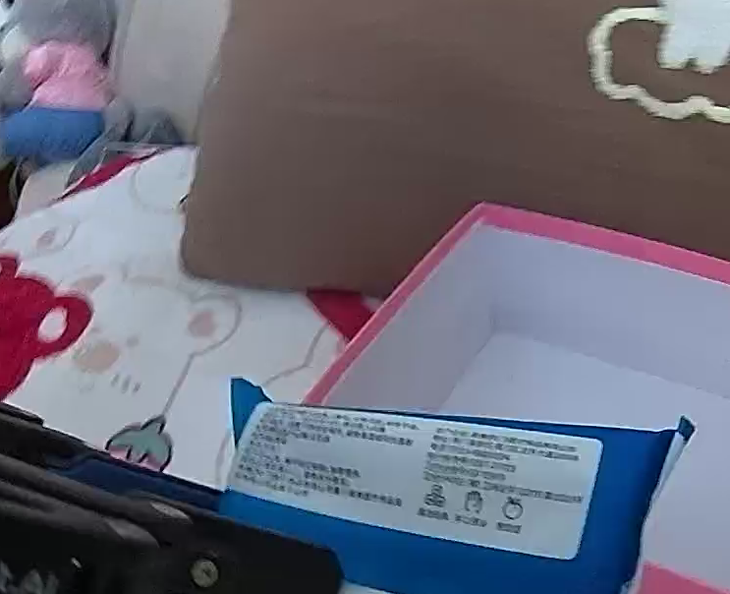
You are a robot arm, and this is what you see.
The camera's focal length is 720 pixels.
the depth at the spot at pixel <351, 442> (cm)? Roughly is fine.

15 cm

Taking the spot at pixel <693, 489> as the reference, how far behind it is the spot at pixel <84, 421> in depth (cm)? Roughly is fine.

16 cm

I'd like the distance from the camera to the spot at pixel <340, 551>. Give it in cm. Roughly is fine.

14 cm

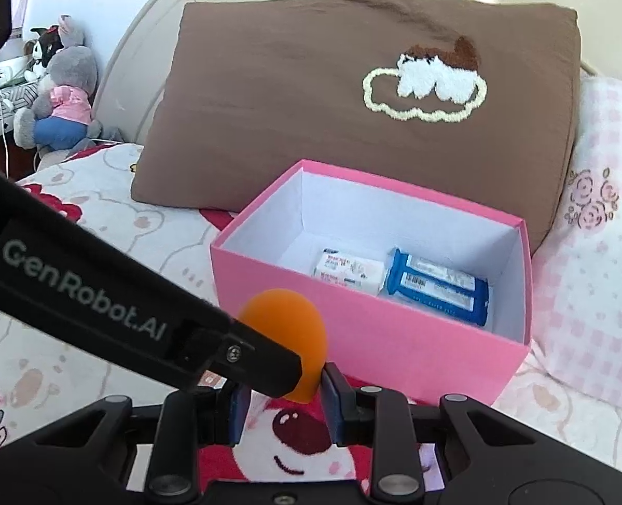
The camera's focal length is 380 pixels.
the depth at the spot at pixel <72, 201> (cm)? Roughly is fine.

57 cm

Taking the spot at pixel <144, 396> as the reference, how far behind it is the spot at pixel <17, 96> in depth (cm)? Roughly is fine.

56 cm

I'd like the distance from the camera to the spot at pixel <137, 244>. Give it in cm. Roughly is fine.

50 cm

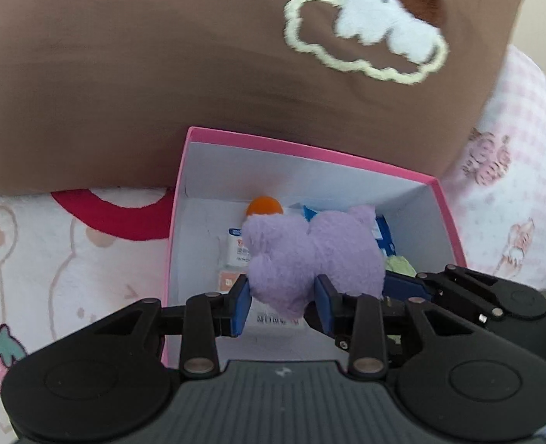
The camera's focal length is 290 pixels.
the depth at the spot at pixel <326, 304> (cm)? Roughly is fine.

11 cm

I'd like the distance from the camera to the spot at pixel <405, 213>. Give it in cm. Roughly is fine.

35 cm

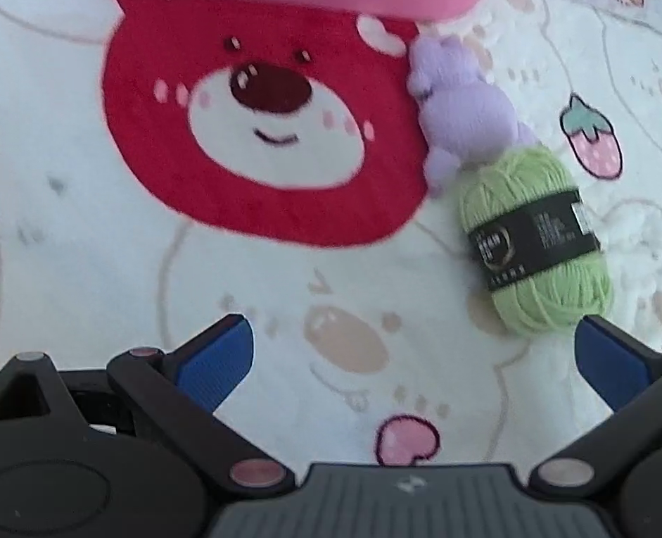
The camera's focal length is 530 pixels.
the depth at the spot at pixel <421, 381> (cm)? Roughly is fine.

32 cm

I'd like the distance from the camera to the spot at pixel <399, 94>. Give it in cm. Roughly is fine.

36 cm

